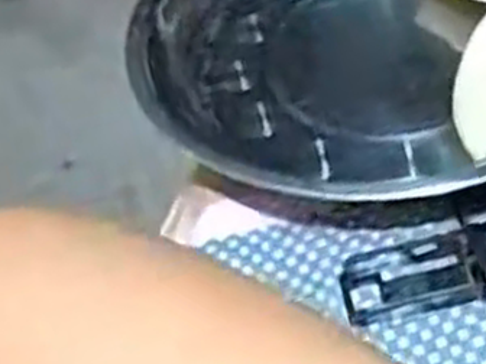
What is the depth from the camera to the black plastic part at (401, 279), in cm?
32.0
